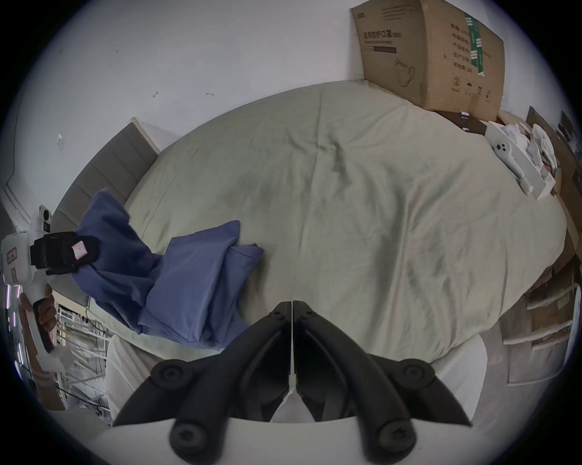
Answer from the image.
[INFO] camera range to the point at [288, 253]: 227 mm
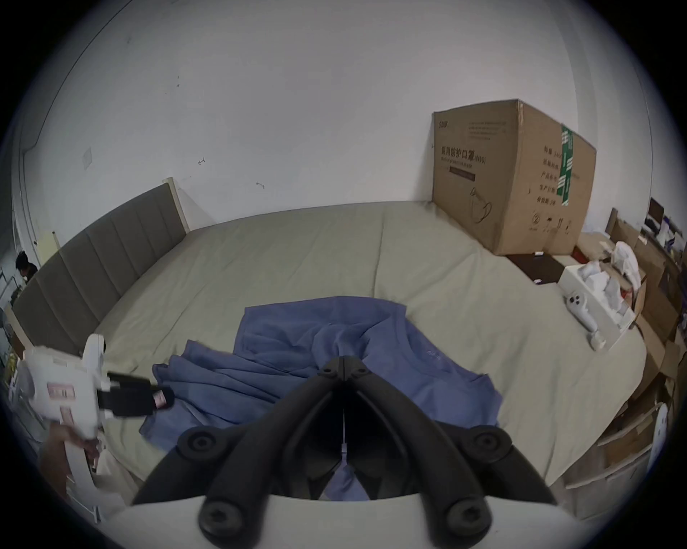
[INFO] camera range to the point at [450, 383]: 244 mm
